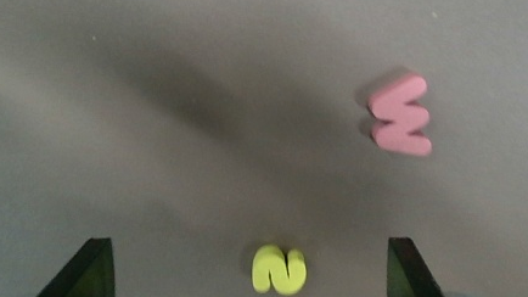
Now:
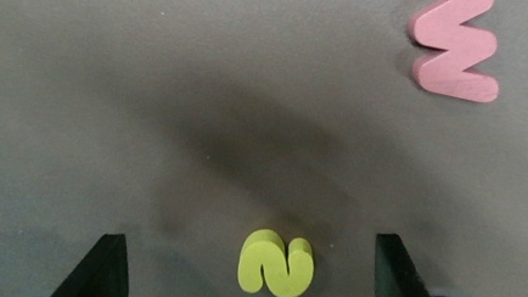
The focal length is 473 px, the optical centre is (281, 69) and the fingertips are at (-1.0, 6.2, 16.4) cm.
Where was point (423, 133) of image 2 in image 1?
[381, 175]
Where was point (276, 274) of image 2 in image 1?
[280, 277]
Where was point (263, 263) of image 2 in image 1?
[270, 269]
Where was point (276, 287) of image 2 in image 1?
[280, 287]
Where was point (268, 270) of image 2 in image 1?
[274, 275]
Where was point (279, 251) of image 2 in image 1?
[281, 260]
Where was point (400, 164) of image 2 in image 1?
[365, 197]
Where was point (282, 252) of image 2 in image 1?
[283, 261]
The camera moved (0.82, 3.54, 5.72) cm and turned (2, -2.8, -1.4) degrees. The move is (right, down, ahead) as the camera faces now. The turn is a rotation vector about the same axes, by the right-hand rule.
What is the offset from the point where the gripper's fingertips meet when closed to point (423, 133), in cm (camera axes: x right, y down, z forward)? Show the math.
Same point in image 1: (381, 175)
Lens distortion: small
With the camera's turn undone = (381, 175) rotated by (-2, 2.8, 1.4) degrees = (404, 197)
Disparity in y = 197 - 133 = 64 px
Pixels from centre = 197 - 69 = 128 px
Depth = (focal length * move down - pixels from centre * move ahead) / disparity = (473 * 3.54 - 128 * 5.72) / 64 = (1674.42 - 732.16) / 64 = 942.26 / 64 = 14.7 cm
Right of the camera = (x - centre x) * depth / focal length = (423 - 281) * 14.7 / 473 = 4.4 cm
Down from the camera = (y - centre y) * depth / focal length = (133 - 69) * 14.7 / 473 = 2.0 cm
From the fingertips = (right, down, depth) - fingertips = (4.4, 2.0, 14.7) - (-1.0, 6.2, 16.4) = (5.4, -4.2, -1.7) cm
If I closed now, would that point be between the fingertips? no
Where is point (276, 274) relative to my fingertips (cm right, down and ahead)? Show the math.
Same point in image 1: (280, 277)
Lens distortion: small
With the camera's turn undone = (280, 277) rotated by (-2, 2.8, 1.4) degrees = (298, 297)
Disparity in y = 297 - 274 = 23 px
Pixels from centre = 297 - 69 = 228 px
Depth = (focal length * move down - pixels from centre * move ahead) / disparity = (473 * 3.54 - 228 * 5.72) / 23 = (1674.42 - 1304.16) / 23 = 370.26 / 23 = 16.1 cm
Right of the camera = (x - centre x) * depth / focal length = (276 - 281) * 16.1 / 473 = -0.2 cm
Down from the camera = (y - centre y) * depth / focal length = (274 - 69) * 16.1 / 473 = 7.0 cm
From the fingertips = (right, down, depth) - fingertips = (-0.2, 7.0, 16.1) - (-1.0, 6.2, 16.4) = (0.8, 0.8, -0.3) cm
If I closed now, would that point be between the fingertips? yes
